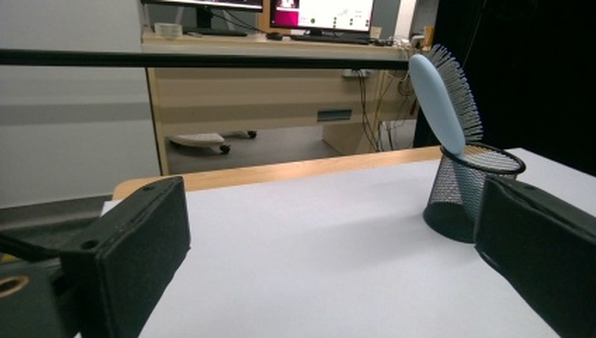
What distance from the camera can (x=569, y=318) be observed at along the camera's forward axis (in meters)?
0.065

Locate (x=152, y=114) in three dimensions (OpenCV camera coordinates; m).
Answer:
(-0.635, -0.235, 1.318)

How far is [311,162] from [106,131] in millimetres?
1080

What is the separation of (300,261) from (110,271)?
27.1cm

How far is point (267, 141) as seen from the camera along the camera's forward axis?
7.457ft

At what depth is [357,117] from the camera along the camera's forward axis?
1.763m

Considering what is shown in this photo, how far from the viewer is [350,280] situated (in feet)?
0.969

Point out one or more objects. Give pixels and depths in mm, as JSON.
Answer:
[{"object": "wooden desk", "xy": [281, 92], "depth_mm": 1518}, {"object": "cup", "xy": [464, 190], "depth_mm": 341}]

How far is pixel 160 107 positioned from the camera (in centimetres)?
134.0

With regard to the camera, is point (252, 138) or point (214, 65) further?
point (252, 138)

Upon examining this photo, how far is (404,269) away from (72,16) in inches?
53.33

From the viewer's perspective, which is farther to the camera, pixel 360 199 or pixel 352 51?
pixel 352 51

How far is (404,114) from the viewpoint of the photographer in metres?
1.869

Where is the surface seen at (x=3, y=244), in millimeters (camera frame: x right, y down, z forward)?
(-994, 253, 1021)

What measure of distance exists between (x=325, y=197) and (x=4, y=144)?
1370 mm

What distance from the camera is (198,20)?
5.463 feet

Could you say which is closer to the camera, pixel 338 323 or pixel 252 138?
pixel 338 323

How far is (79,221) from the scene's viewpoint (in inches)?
51.58
